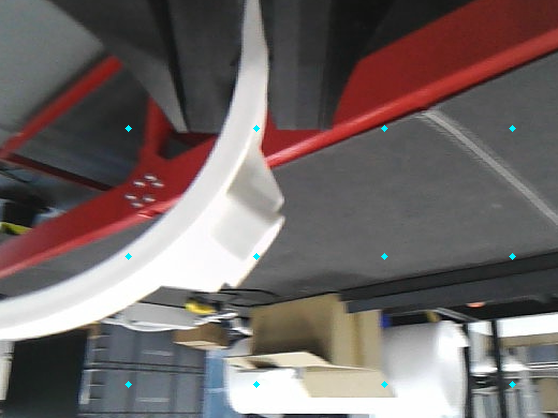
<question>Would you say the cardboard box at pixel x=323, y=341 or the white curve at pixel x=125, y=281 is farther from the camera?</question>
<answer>That would be the cardboard box.</answer>
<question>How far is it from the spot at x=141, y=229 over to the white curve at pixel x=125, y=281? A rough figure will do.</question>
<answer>That's roughly 1051 millimetres.</answer>
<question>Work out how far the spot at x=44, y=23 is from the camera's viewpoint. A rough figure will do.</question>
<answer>Depth: 2008 millimetres.</answer>
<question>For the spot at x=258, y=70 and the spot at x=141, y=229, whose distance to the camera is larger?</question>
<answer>Probably the spot at x=141, y=229.</answer>
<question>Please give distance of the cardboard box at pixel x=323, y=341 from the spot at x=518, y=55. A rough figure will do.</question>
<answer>About 1650 millimetres apart.</answer>
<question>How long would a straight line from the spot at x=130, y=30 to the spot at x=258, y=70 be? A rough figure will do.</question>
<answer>Roughly 25 millimetres.</answer>
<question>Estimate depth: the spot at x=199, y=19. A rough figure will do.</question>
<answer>Roughly 88 millimetres from the viewpoint.</answer>
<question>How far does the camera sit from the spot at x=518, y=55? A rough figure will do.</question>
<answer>It's about 602 millimetres away.</answer>
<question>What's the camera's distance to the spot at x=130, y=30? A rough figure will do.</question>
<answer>Looks like 81 millimetres.</answer>
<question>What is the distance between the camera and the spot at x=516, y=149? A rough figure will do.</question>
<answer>Depth: 813 millimetres.</answer>
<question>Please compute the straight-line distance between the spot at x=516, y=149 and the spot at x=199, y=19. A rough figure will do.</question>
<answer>Looks like 811 millimetres.</answer>
